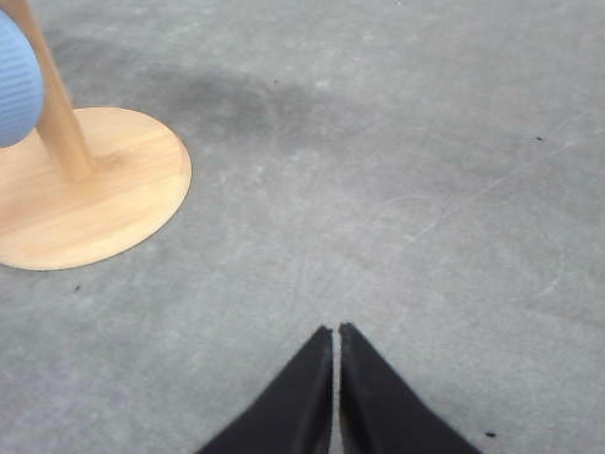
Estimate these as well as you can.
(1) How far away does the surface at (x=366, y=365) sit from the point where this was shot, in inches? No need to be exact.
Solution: Roughly 4 in
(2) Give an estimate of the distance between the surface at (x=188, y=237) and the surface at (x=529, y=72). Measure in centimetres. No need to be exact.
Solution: Roughly 34 cm
